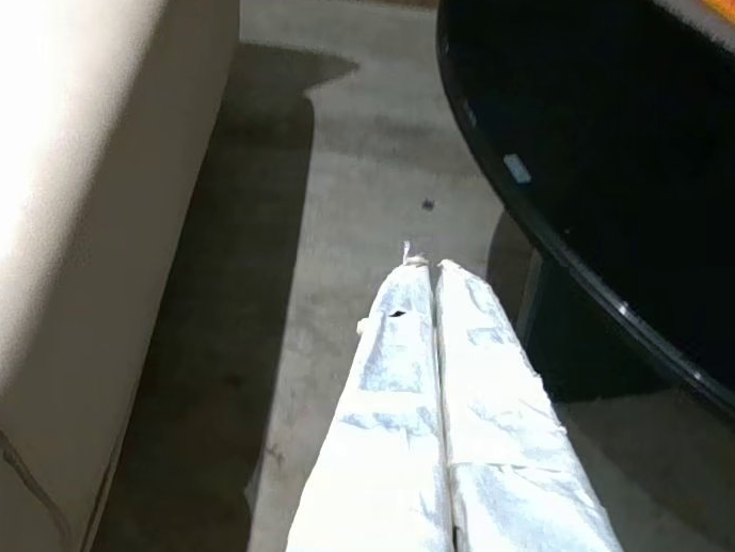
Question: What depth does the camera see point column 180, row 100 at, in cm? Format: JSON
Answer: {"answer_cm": 69.1}

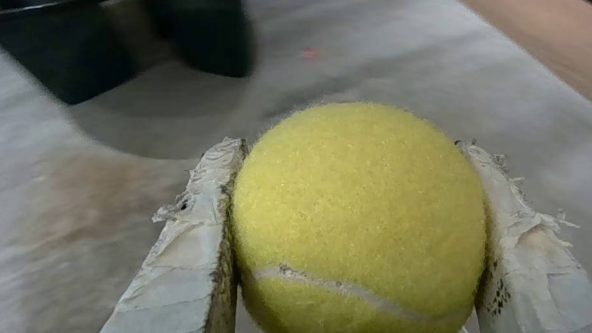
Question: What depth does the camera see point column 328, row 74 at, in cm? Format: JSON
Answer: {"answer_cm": 114.2}

